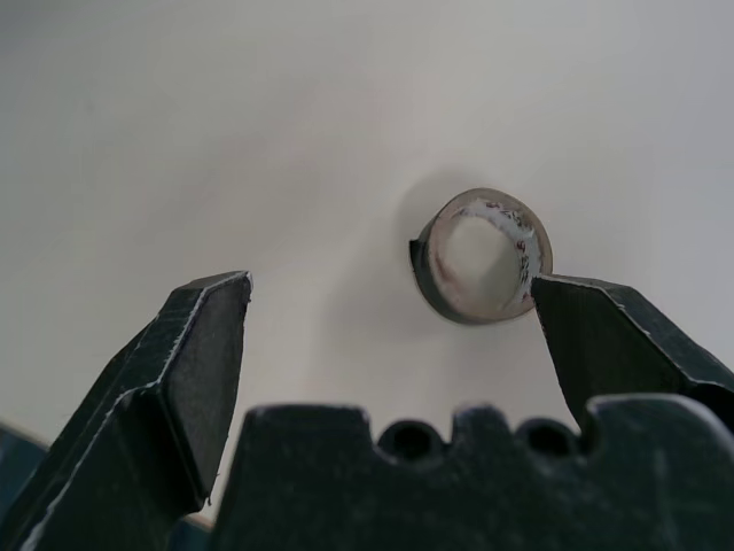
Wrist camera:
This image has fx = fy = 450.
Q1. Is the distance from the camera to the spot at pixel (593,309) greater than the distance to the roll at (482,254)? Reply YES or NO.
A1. NO

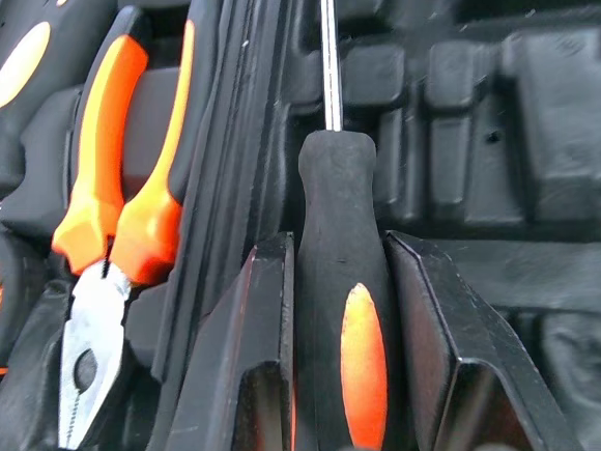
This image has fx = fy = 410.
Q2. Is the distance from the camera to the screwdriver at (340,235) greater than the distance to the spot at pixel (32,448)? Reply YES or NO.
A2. NO

